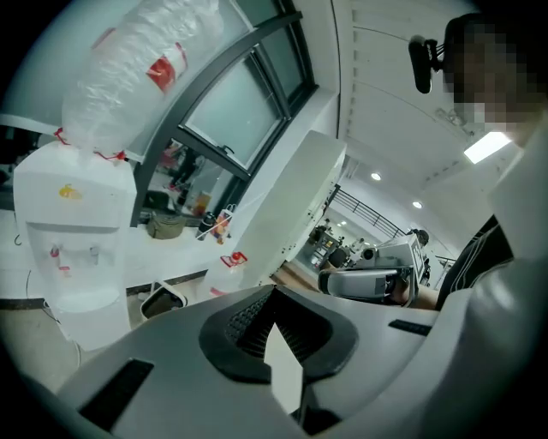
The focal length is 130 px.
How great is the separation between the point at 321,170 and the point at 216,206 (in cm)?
125.4

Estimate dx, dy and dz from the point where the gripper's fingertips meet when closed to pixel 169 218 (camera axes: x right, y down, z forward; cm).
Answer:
(-70.3, -6.0, 63.9)

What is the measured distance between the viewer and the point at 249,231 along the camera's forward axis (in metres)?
1.328

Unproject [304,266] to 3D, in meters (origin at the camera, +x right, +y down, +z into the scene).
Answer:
(0.605, 0.882, 2.308)

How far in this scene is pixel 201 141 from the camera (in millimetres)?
755

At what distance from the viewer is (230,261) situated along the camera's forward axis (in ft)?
2.823

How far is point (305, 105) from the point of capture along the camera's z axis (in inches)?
49.95

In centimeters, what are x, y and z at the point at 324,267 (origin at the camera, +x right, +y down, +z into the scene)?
(107.8, 99.3, 248.9)

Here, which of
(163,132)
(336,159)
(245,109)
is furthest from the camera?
(336,159)

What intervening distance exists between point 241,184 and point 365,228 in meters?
5.540

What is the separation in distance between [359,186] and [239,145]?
5.558 metres

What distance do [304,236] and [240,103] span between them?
194.2cm

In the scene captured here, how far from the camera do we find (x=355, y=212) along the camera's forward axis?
4998 mm

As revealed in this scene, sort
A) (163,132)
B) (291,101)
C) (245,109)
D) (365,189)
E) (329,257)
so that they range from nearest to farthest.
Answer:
(163,132) < (245,109) < (291,101) < (329,257) < (365,189)

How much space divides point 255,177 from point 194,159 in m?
0.642

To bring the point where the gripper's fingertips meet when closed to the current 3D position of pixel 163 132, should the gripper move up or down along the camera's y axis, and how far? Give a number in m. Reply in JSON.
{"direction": "up", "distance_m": 0.541}

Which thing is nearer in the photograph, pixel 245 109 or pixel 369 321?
pixel 369 321

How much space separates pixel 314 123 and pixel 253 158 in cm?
81.4

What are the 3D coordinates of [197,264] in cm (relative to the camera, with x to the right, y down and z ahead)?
(-65.2, 39.6, 100.7)

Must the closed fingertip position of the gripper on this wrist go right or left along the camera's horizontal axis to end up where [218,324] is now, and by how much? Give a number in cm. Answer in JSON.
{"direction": "left", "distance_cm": 3.3}

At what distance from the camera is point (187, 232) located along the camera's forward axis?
3.296ft

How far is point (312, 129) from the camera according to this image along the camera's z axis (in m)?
1.272

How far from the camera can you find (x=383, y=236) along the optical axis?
4510mm

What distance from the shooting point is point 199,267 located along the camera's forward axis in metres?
1.061

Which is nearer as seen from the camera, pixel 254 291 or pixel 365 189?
pixel 254 291

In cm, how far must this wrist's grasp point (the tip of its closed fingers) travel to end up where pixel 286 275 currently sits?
200.4

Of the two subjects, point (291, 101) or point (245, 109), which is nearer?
point (245, 109)
